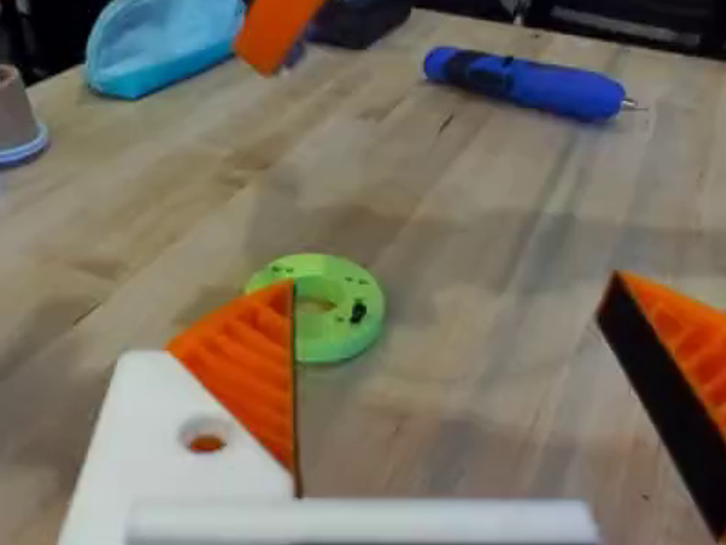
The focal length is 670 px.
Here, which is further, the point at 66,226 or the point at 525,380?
the point at 66,226

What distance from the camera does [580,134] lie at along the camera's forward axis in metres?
0.673

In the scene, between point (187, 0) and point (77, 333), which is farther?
point (187, 0)

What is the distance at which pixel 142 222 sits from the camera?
50.0cm

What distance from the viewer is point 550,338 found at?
1.429ft

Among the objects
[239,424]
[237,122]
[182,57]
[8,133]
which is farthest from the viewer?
[182,57]

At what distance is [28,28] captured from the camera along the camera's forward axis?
8.135ft

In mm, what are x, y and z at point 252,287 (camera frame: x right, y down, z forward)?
(-71, 9, 420)

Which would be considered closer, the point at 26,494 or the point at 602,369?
the point at 26,494

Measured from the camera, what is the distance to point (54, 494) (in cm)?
31.3

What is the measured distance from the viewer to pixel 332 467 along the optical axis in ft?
1.124

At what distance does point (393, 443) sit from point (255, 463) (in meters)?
0.262

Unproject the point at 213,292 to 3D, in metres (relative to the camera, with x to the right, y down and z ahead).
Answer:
(-0.101, 0.014, 0.441)

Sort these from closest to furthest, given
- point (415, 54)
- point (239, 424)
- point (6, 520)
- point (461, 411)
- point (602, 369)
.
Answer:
point (239, 424) < point (6, 520) < point (461, 411) < point (602, 369) < point (415, 54)

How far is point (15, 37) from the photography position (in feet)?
8.114

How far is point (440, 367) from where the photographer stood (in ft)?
1.332

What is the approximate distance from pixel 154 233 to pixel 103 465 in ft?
1.339

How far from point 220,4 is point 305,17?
1.786 ft

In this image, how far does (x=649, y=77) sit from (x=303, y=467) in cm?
66.7

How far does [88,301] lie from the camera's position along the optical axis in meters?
0.424

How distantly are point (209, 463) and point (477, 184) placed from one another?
506 millimetres

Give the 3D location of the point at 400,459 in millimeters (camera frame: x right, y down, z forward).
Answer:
(19, 97, 350)

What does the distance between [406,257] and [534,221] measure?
0.119 meters
